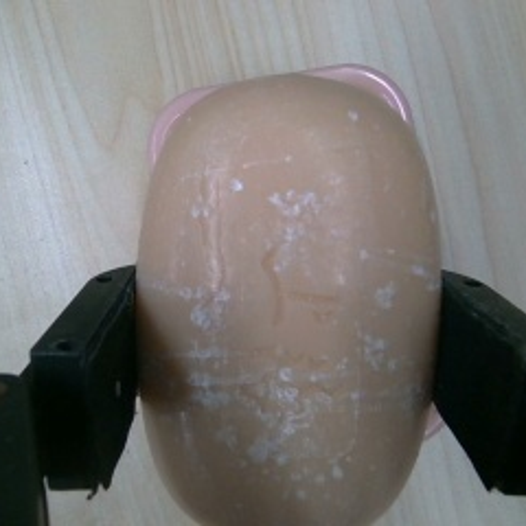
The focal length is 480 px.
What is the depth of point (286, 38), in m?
0.186
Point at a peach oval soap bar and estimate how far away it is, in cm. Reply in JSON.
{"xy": [290, 270], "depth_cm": 6.9}
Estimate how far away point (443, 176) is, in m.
0.184
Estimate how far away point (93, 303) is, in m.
0.077
